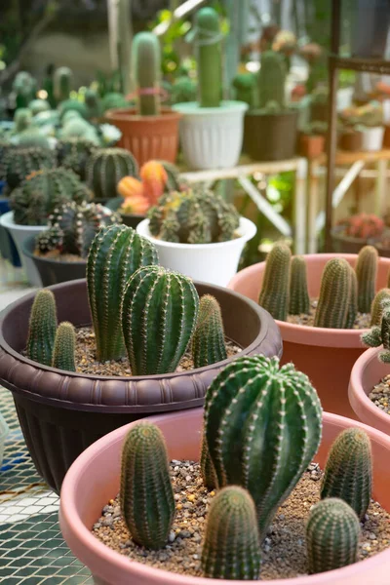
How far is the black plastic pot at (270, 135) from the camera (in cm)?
266.4
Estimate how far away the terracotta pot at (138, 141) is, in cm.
229.3
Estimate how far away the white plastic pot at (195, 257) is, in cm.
134.7
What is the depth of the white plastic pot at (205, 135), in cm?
243.4
